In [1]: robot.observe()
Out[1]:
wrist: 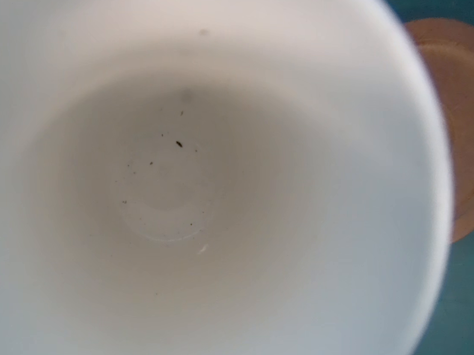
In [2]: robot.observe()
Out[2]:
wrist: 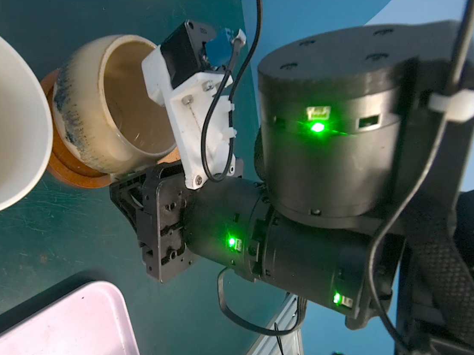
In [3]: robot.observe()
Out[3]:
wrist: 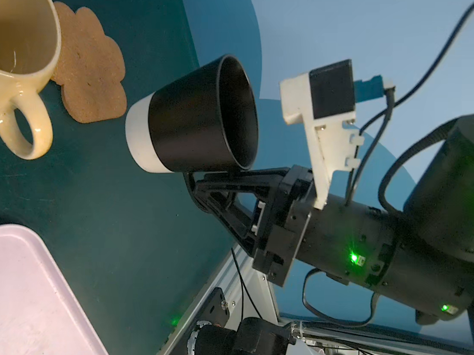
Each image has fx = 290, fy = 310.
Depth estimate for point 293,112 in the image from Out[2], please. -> 11 cm
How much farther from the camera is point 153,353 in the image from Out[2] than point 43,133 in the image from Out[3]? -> 12 cm
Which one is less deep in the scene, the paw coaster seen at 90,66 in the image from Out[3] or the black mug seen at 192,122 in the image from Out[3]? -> The black mug
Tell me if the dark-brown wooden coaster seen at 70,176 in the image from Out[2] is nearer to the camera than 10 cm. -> No
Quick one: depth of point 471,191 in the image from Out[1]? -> 18 cm
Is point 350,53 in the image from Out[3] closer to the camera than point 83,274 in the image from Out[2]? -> No
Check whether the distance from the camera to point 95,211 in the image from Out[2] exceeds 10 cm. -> Yes
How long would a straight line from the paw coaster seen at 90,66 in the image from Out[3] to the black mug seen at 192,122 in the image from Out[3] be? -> 18 cm
